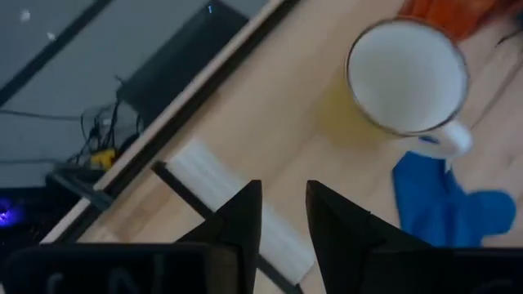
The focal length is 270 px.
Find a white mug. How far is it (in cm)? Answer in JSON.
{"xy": [405, 66], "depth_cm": 20.0}
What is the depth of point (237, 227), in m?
0.07
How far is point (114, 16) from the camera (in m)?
1.40
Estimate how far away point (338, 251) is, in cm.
7.5
